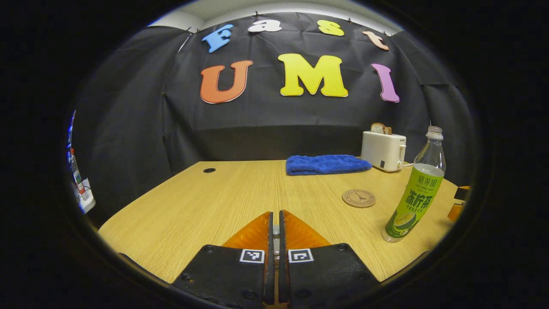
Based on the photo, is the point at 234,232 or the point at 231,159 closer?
the point at 234,232

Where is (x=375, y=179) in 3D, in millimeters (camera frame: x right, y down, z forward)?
(327, 81, 345)

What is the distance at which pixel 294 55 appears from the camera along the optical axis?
50.3 cm

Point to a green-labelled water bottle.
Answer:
[414, 193]

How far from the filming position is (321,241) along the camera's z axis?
3.18 inches

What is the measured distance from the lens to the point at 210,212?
0.242 meters

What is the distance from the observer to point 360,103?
0.512 metres

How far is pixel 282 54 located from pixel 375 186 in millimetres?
762

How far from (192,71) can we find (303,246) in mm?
939

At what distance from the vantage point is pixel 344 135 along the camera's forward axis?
54.7 cm

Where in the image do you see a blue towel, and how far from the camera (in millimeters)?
(326, 164), 448 millimeters

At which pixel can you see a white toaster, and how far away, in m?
(383, 150), 0.381 m

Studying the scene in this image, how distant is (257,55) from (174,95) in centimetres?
52.1

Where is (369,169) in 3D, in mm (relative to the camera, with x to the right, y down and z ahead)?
(361, 54, 428)

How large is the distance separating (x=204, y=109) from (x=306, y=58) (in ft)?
1.930

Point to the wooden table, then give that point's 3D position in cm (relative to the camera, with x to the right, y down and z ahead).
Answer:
[192,206], at (-18.5, 12.7, 25.6)

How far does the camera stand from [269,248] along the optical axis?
3.00 inches

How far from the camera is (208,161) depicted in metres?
0.617

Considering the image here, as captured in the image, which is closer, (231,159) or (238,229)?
(238,229)

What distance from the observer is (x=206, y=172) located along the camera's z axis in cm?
47.2

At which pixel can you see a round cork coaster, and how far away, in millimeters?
(359, 198), 260 millimeters

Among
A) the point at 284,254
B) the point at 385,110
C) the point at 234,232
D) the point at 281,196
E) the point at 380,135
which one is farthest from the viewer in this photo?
the point at 385,110
